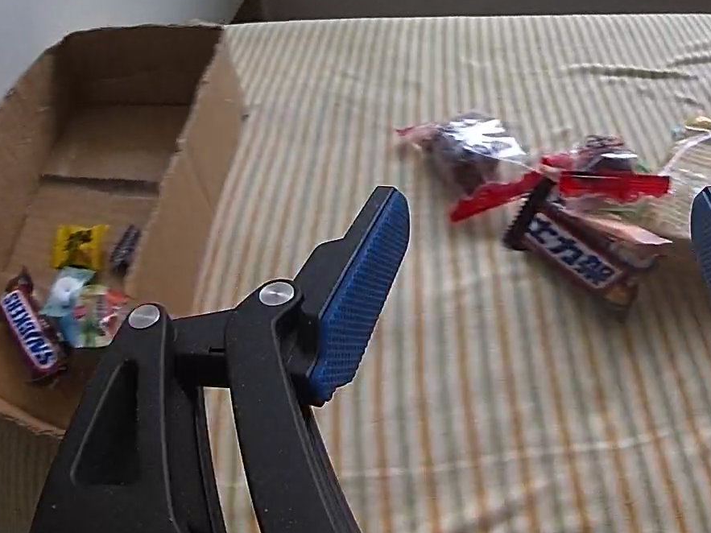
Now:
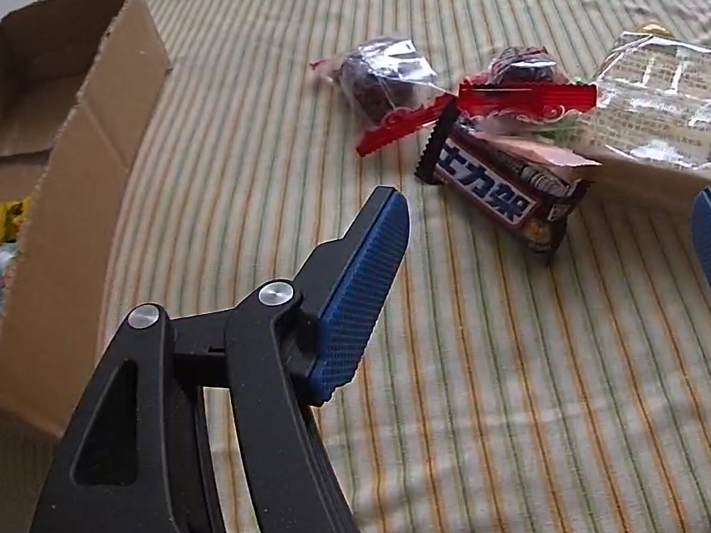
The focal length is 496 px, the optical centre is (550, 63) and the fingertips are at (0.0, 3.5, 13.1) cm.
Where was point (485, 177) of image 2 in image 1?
[575, 249]
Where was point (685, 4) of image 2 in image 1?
out of view
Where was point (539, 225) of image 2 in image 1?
[621, 289]
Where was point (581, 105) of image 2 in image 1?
[656, 192]
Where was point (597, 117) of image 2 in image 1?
[667, 202]
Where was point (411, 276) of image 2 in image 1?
[506, 329]
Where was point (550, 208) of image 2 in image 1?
[630, 277]
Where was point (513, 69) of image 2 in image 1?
[604, 160]
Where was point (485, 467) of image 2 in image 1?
[573, 485]
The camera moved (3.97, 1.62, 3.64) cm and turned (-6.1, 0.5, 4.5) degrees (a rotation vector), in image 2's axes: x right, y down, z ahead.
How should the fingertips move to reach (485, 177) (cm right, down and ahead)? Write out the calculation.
Same point in image 1: (575, 249)
Lens distortion: small
Corrected for the turn = (575, 249) rotated by (6.1, -0.5, -4.5) degrees = (582, 189)
Shift in x = 582 - 485 = 97 px
Pixels from centre = 582 - 550 = 32 px
Depth = (focal length * move right - pixels from centre * move ahead) / shift = (496 * 3.97 - 32 * 3.64) / 97 = (1969.12 - 116.48) / 97 = 1852.64 / 97 = 19.1 cm
Right of the camera = (x - centre x) * depth / focal length = (485 - 550) * 19.1 / 496 = -2.5 cm
Down from the camera = (y - centre y) * depth / focal length = (177 - 63) * 19.1 / 496 = 4.4 cm
From the fingertips = (right, down, depth) - fingertips = (-2.5, 4.4, 19.1) - (0.0, 3.5, 13.1) = (-2.5, 0.9, 6.0) cm
Between the fingers? no
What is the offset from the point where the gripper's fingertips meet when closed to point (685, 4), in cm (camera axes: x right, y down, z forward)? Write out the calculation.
Same point in image 1: out of view, so can't triangulate
Depth ~ 32.9 cm
Right of the camera ~ 9.3 cm
Down from the camera ~ -4.1 cm
From the fingertips = (right, down, depth) - fingertips = (9.3, -4.1, 32.9) - (0.0, 3.5, 13.1) = (9.3, -7.6, 19.8) cm
Between the fingers? no
